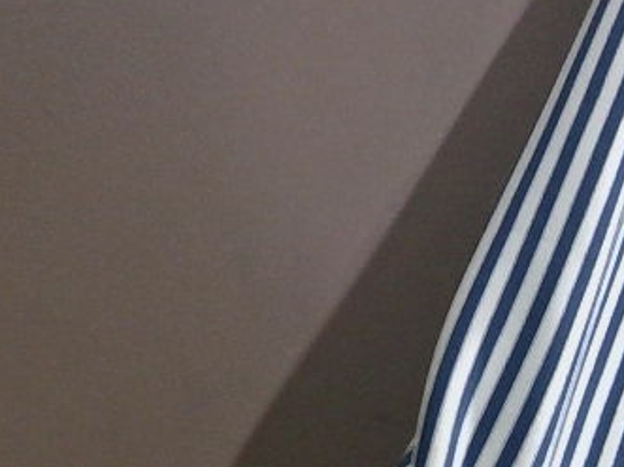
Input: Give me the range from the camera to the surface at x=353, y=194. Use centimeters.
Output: 22.1
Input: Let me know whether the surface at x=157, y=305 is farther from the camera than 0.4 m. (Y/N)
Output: N
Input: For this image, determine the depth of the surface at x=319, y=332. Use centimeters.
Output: 21.6
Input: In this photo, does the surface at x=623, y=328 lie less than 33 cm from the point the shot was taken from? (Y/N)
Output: Y
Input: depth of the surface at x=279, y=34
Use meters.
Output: 0.226
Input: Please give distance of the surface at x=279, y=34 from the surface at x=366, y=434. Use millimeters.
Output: 103
